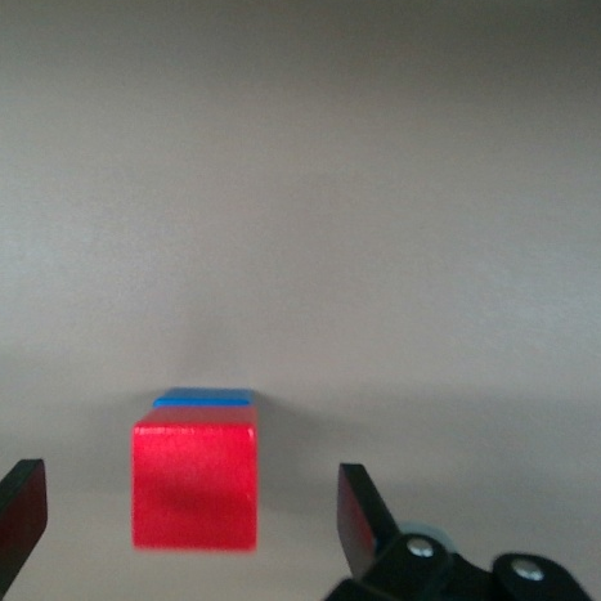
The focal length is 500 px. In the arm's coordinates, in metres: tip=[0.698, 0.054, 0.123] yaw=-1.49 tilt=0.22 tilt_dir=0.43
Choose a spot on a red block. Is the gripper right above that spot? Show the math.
Red block: pixel (193, 453)
Where the gripper would land: (207, 455)
Offset right in the image ≈ -0.006 m
Offset up in the image ≈ 0.000 m
Image right, in the arm's axes = (cos(yaw), sin(yaw)) = (cos(-1.49), sin(-1.49)) = (0.081, -0.997)
Image up, in the arm's axes = (-sin(yaw), cos(yaw)) = (0.997, 0.081)
Move = offset right × image right + offset up × image up = -0.006 × (0.081, -0.997) + 0.000 × (0.997, 0.081) = (0.000, 0.006) m
Target = tip + move = (0.698, 0.054) + (0.000, 0.006) = (0.698, 0.060) m
Length of the move = √(0.000² + 0.006²) = 0.006 m
Lined up (within 0.02 m)? 0.006 < 0.02, so yes
